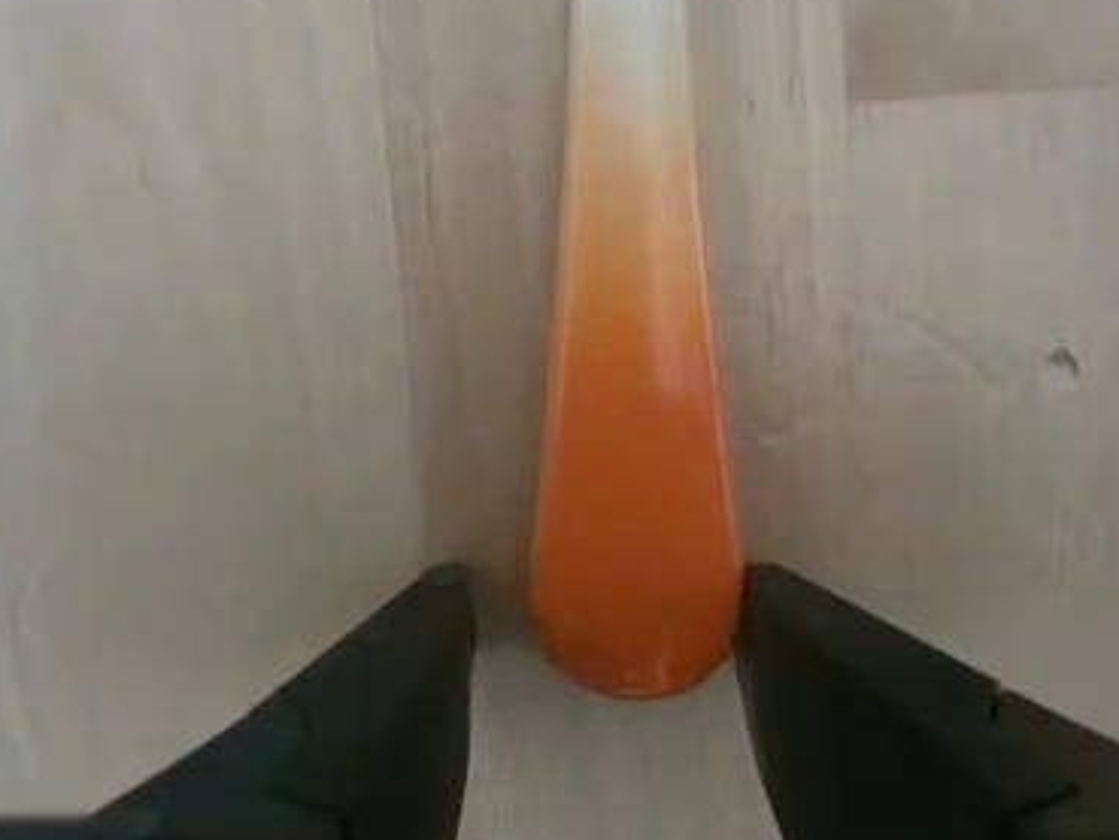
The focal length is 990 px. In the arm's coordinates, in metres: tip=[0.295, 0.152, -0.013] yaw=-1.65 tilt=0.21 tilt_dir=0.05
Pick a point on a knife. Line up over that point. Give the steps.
Knife: pixel (629, 483)
Spot straight below the gripper: (602, 619)
Error right in the picture ≈ 0.002 m
Error up in the picture ≈ 0.016 m
Picture right, in the arm's axes = (cos(yaw), sin(yaw)) = (cos(-1.65), sin(-1.65)) = (-0.079, -0.997)
Picture up, in the arm's axes = (-sin(yaw), cos(yaw)) = (0.997, -0.079)
Move = error right * picture right + error up * picture up = 0.002 * (-0.079, -0.997) + 0.016 * (0.997, -0.079) = (0.016, -0.003) m
New position = tip + move = (0.295, 0.152) + (0.016, -0.003) = (0.311, 0.149) m
Length of the move = sqrt(0.016^2 + (-0.003)^2) = 0.016 m
Lined up before moving (within 0.02 m)? 0.016 < 0.02, so yes
